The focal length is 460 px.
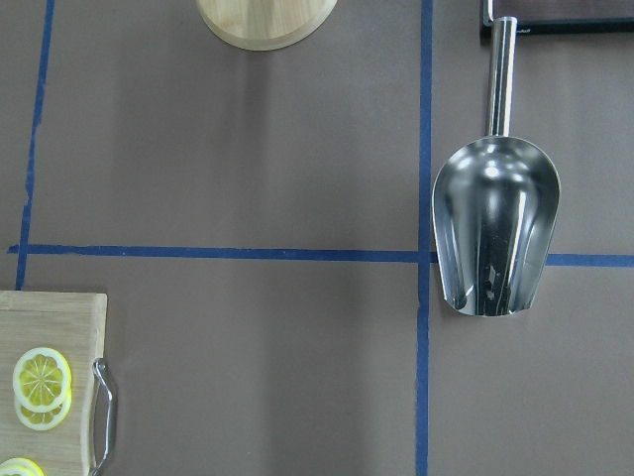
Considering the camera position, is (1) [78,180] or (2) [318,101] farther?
(1) [78,180]

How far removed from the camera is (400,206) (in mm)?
414

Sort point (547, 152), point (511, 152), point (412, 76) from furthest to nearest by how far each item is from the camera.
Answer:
point (412, 76)
point (547, 152)
point (511, 152)

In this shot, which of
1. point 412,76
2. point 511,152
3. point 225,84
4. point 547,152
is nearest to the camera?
point 511,152

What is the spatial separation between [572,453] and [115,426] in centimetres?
40.2

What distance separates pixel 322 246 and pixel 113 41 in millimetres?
312

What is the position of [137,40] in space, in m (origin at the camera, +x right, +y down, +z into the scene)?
(-0.188, -0.204, 0.476)

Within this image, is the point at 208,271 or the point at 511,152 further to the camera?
the point at 208,271

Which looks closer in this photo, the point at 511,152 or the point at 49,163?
the point at 511,152

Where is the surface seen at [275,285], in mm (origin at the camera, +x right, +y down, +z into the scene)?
(-39, 45, 424)

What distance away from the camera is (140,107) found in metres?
0.467

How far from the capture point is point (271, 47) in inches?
17.67

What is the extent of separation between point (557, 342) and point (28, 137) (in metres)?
0.551

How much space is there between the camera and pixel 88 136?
47.2cm

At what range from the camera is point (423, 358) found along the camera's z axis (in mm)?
396

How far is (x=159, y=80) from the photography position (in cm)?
46.7

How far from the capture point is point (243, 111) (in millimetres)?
449

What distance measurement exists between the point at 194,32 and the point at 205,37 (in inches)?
0.53

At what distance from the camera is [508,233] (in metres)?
0.370

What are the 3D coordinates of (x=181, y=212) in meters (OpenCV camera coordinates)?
(-0.133, -0.023, 0.447)

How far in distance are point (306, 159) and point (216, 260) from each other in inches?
5.07

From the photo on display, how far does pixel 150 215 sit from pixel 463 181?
0.969 ft

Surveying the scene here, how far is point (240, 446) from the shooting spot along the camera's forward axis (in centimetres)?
41.2
